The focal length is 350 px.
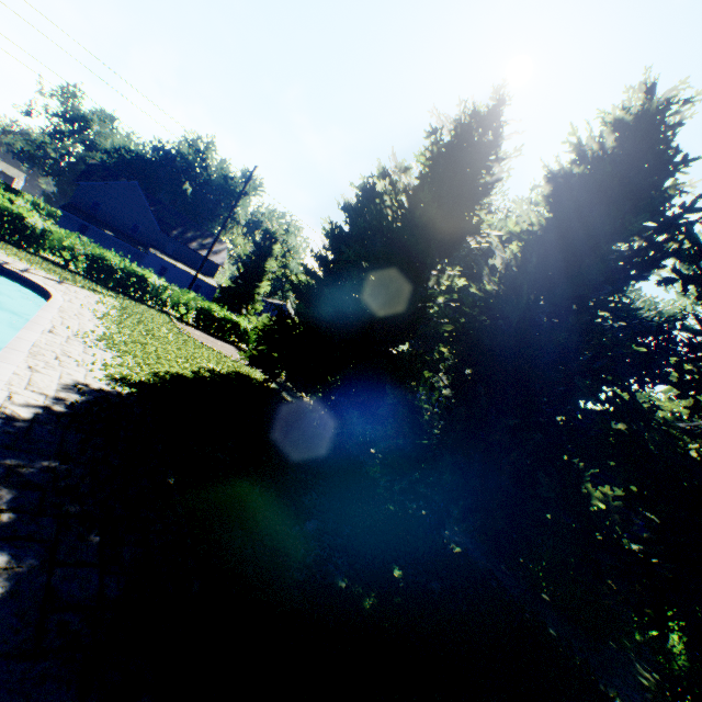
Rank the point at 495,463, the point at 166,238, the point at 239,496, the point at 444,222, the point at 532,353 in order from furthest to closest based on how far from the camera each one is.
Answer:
the point at 166,238, the point at 444,222, the point at 532,353, the point at 495,463, the point at 239,496

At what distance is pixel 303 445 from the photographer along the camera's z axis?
397 inches

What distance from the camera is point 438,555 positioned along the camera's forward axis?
7480 mm

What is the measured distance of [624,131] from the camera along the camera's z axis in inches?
294

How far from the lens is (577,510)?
6.11m

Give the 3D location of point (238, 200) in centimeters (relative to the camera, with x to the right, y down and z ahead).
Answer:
(-800, -1073, 2497)

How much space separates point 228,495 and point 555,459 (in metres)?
6.18

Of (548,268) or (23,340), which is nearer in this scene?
(23,340)

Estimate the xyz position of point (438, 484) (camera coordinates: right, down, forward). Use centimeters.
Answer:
(216, 331, 871)

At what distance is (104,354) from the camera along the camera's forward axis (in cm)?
910

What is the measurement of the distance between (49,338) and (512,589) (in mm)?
12155

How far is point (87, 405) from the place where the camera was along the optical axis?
612 cm

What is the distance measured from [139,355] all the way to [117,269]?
13.8 m

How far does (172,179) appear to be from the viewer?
66.0 meters

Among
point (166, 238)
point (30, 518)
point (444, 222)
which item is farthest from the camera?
point (166, 238)

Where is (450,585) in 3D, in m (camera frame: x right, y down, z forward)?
(1.85, 4.36, 6.53)

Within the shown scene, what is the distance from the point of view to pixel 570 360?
779cm

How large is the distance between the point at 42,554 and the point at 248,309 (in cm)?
5208

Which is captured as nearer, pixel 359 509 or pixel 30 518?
pixel 30 518

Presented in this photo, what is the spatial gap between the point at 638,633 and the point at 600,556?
12.5 ft

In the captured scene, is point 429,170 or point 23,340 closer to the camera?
point 23,340

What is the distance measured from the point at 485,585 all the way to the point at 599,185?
9177mm

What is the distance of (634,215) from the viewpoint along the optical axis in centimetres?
767
